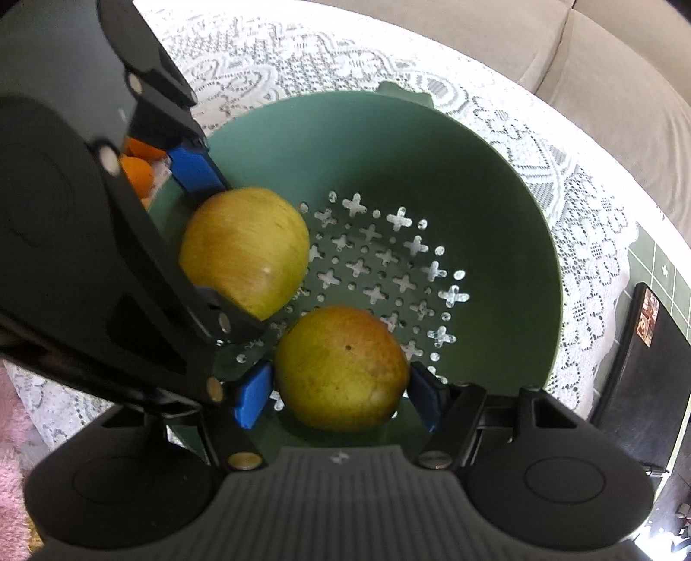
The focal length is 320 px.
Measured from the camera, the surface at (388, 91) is 150mm away.
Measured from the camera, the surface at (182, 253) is 130mm away.
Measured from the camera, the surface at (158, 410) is 65mm away.
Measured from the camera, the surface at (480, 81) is 269mm away.
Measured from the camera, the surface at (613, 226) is 224mm away.
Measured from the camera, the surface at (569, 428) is 59mm away.
